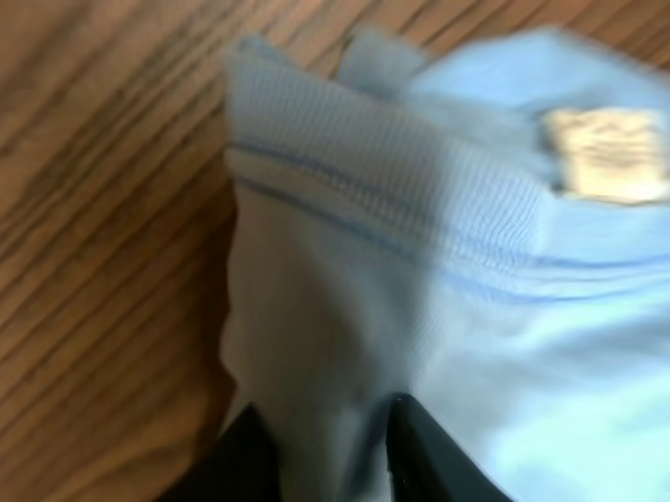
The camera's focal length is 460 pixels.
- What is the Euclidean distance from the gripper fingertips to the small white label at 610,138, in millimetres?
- 115 mm
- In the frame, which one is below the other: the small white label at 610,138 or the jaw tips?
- the jaw tips
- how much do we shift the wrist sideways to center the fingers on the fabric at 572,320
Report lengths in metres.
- right: 0.076 m
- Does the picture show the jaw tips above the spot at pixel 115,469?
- yes
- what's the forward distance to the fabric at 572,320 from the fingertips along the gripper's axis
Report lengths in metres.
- 0.051 m
